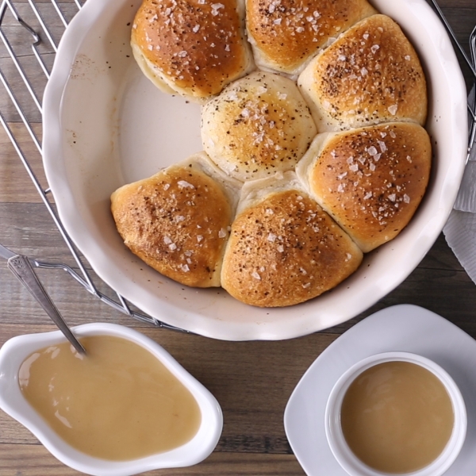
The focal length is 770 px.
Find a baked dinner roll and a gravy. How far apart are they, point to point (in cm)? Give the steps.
Baked dinner roll: at (285, 247), depth ≈ 43.7 cm
Gravy: at (110, 397), depth ≈ 50.3 cm
Offset across the image ≈ 14.8 cm
Depth offset = 50.3 − 43.7 = 6.6 cm
Total distance = √(offset across the image² + depth offset²) = √(14.8² + 6.6²) = 16.2 cm
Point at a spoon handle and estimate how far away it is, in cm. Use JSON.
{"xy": [41, 295], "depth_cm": 48.3}
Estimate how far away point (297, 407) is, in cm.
48.7
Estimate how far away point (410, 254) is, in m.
0.434
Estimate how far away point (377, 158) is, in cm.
43.1
